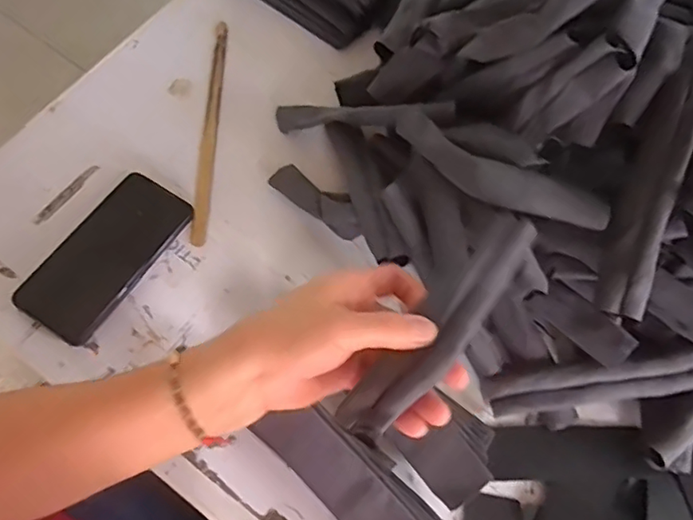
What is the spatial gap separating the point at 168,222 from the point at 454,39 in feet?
1.035

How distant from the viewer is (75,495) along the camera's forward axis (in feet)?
1.079

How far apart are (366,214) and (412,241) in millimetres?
61

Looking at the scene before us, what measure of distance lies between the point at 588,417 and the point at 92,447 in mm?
404

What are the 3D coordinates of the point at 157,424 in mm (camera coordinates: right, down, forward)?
(-109, 95, 315)

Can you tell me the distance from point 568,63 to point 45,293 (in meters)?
0.470

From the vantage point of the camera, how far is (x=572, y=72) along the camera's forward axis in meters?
0.424

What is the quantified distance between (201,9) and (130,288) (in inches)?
12.97

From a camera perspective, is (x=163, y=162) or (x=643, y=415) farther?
(x=163, y=162)

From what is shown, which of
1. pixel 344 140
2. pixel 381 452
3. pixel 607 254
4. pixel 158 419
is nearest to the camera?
pixel 158 419

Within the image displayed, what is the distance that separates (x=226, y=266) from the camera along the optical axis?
0.529 metres

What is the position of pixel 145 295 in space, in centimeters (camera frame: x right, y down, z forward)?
(-18.4, 3.2, 50.1)

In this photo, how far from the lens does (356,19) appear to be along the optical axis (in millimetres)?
608

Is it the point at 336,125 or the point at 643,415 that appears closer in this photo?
the point at 643,415

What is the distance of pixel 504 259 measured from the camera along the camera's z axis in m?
0.359

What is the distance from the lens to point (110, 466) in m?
0.323

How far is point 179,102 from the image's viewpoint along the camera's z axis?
23.33 inches

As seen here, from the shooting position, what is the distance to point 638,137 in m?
0.429

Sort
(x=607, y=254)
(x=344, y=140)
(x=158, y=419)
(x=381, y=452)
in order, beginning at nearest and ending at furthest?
(x=158, y=419) → (x=607, y=254) → (x=381, y=452) → (x=344, y=140)

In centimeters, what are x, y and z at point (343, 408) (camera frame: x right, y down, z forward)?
(-0.2, 8.5, 31.9)

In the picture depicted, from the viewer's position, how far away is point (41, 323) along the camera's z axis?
479mm

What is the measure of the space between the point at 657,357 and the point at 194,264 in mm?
408
